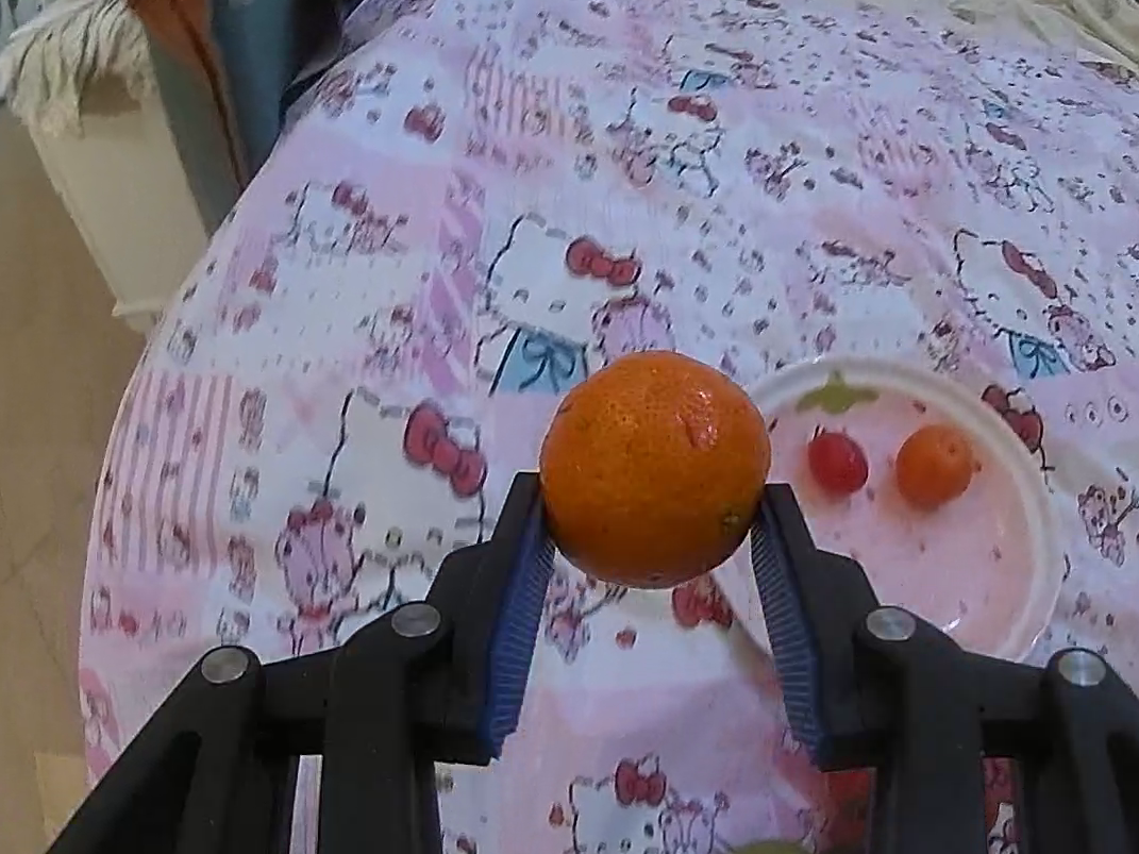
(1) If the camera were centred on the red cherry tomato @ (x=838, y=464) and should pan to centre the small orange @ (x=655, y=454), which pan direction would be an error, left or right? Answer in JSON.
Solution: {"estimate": "right"}
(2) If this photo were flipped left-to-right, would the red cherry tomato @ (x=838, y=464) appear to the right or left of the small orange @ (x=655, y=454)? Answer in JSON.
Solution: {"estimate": "left"}
